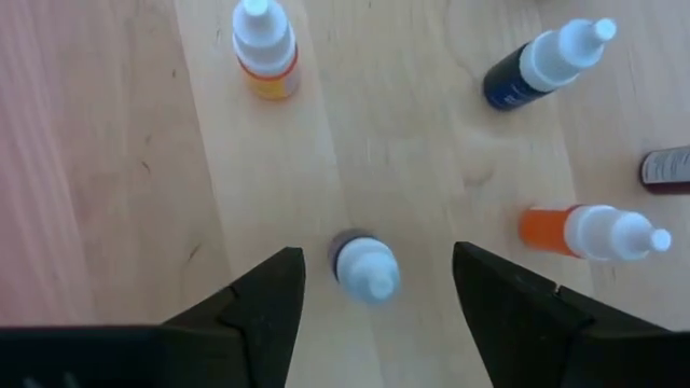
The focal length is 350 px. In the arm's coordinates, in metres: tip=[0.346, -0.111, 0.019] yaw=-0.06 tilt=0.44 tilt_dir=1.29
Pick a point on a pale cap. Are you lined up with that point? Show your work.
Pale cap: pixel (364, 265)
Spot straight below the gripper: (377, 254)
Error right in the image ≈ -0.006 m
Error up in the image ≈ -0.002 m
Image right, in the arm's axes = (cos(yaw), sin(yaw)) = (cos(-0.06), sin(-0.06)) = (0.998, -0.060)
Image up, in the arm's axes = (-sin(yaw), cos(yaw)) = (0.060, 0.998)
Move = error right × image right + error up × image up = -0.006 × (0.998, -0.060) + (-0.002) × (0.060, 0.998) = (-0.006, -0.002) m
New position = tip + move = (0.346, -0.111) + (-0.006, -0.002) = (0.340, -0.113) m
Distance to move = √((-0.006)² + (-0.002)²) = 0.006 m
Lined up (within 0.02 m)? 0.006 < 0.02, so yes
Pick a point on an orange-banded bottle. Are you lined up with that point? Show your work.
Orange-banded bottle: pixel (264, 43)
Spot straight below the gripper: (377, 254)
Error right in the image ≈ -0.033 m
Error up in the image ≈ 0.056 m
Image right, in the arm's axes = (cos(yaw), sin(yaw)) = (cos(-0.06), sin(-0.06)) = (0.998, -0.060)
Image up, in the arm's axes = (-sin(yaw), cos(yaw)) = (0.060, 0.998)
Move = error right × image right + error up × image up = -0.033 × (0.998, -0.060) + 0.056 × (0.060, 0.998) = (-0.030, 0.058) m
New position = tip + move = (0.346, -0.111) + (-0.030, 0.058) = (0.316, -0.053) m
Distance to move = √((-0.030)² + 0.058²) = 0.065 m
Lined up (within 0.02 m)? 0.065 ≥ 0.02, so no
